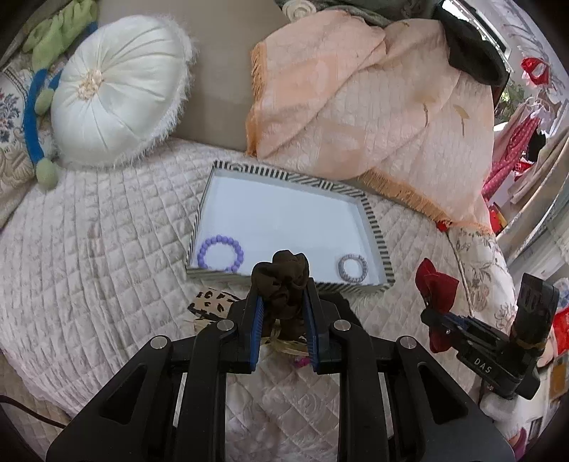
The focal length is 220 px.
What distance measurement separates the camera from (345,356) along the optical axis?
0.062 meters

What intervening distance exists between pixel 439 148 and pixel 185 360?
24.93 inches

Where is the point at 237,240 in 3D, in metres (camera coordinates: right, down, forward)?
(-0.068, 0.012, 0.330)

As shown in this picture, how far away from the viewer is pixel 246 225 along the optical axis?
0.357m

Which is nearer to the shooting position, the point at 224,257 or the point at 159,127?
the point at 224,257

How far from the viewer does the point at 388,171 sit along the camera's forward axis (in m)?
0.472

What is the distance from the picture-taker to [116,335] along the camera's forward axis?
192 mm

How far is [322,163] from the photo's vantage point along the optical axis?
18.87 inches

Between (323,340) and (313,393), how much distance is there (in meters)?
0.226

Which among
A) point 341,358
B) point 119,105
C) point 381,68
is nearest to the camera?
point 341,358

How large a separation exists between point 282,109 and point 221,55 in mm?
203

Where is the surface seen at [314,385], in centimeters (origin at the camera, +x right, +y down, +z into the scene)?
(4.2, 19.6, 22.9)

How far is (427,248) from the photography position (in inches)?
18.93

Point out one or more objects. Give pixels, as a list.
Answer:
- quilted bed (89, 270)

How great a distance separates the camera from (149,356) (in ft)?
0.180

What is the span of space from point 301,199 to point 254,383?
0.341m

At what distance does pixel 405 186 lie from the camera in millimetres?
501

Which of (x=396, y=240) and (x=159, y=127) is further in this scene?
(x=396, y=240)
